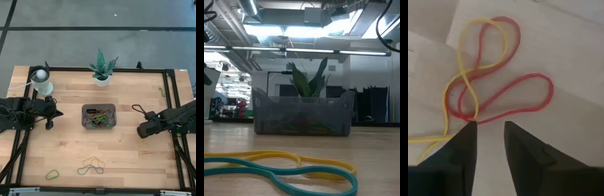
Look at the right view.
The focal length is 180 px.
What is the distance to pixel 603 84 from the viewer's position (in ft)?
0.439

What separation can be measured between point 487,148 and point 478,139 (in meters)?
0.011

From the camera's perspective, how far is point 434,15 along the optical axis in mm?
108

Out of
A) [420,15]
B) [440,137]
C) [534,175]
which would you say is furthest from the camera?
[440,137]

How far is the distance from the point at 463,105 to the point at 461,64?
31 millimetres

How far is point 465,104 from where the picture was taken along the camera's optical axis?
0.129m

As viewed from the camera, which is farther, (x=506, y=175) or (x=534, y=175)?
(x=506, y=175)

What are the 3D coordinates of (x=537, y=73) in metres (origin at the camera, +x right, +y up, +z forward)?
(0.021, 0.017, 0.126)

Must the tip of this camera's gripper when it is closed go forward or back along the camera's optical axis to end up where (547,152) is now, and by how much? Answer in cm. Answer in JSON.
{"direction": "back", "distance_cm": 4.2}

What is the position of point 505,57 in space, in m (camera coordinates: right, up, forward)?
(-0.001, 0.027, 0.121)

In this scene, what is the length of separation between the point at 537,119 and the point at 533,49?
5.2cm

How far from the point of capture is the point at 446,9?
4.24 inches

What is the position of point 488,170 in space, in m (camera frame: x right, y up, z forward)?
(-0.015, -0.062, 0.150)

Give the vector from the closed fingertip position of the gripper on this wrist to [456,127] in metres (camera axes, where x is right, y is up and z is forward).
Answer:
(-0.031, -0.005, 0.025)

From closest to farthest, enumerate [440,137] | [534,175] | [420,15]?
[534,175]
[420,15]
[440,137]

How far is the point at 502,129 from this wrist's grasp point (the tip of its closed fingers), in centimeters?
3.0

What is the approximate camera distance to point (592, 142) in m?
0.149

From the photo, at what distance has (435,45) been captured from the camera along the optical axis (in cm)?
11.4

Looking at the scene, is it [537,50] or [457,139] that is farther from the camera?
[537,50]

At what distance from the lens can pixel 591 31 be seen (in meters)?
0.121

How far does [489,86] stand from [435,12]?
61 millimetres

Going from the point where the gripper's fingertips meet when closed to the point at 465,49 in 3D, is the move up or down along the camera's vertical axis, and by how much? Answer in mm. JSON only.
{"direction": "up", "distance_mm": 51}

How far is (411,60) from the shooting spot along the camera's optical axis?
11.5 cm

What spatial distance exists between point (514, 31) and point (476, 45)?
0.027m

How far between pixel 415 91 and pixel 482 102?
5.0cm

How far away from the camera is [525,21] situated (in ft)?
0.378

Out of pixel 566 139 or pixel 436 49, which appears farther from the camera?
pixel 566 139
